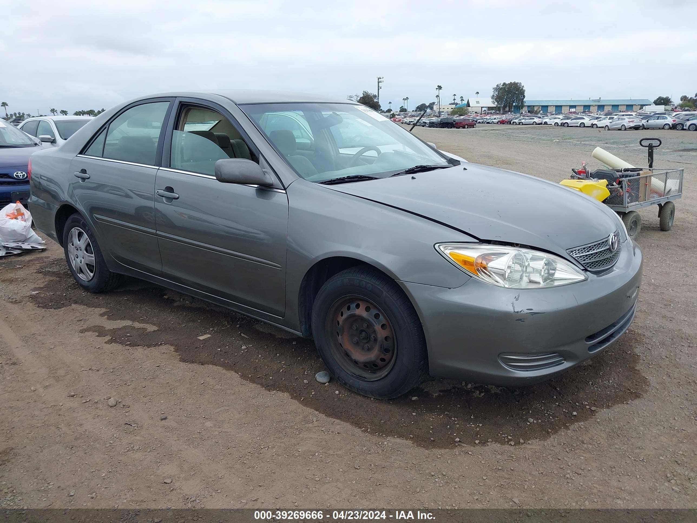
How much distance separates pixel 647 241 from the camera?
22.9 feet

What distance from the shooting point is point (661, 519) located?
2299 millimetres

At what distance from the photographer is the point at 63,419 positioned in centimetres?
308

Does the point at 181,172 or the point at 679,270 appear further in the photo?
the point at 679,270

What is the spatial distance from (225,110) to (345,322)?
1.65 metres

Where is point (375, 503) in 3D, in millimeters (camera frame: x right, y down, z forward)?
(115, 1015, 2412)

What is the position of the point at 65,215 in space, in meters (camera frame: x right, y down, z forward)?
(-2.51, -0.41, 5.09)

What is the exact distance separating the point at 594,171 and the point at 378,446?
574 cm

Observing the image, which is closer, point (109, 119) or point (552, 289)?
point (552, 289)

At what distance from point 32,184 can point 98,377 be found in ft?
8.75

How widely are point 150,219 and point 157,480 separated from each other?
2.06 metres

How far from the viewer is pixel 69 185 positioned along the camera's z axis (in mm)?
4809

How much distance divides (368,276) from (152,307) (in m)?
2.52

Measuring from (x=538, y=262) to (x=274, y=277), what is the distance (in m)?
1.51

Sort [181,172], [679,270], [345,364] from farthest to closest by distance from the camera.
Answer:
1. [679,270]
2. [181,172]
3. [345,364]

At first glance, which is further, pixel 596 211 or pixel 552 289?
pixel 596 211

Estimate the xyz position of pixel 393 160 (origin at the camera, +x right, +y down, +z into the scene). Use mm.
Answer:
(305, -687, 3920)

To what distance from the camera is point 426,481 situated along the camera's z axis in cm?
255

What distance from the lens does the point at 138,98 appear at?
14.8 ft

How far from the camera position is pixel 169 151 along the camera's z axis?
406 cm

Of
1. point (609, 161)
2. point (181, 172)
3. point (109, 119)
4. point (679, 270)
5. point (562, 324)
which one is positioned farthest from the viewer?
point (609, 161)

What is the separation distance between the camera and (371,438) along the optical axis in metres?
2.89

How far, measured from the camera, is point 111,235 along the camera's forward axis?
4.52 metres
